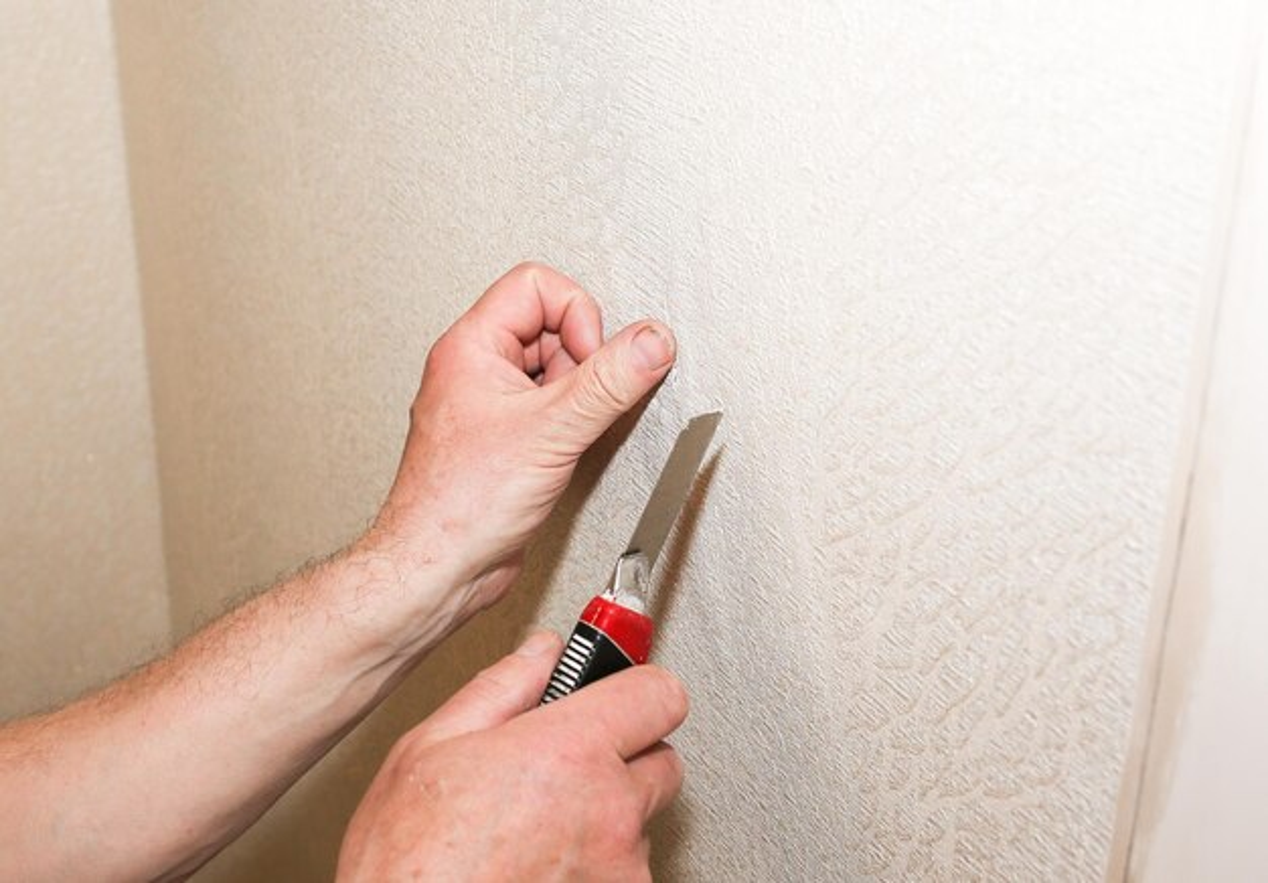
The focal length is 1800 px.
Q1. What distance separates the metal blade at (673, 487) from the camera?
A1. Roughly 79.3 cm.

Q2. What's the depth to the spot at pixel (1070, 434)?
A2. Roughly 66.4 cm.

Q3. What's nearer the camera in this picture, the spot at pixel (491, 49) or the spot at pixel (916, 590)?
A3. The spot at pixel (916, 590).

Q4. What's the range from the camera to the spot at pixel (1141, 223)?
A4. Roughly 63.4 cm.

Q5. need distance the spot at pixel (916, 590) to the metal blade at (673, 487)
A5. Roughly 12.2 cm.

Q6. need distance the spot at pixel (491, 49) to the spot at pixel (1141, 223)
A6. Roughly 36.7 cm.

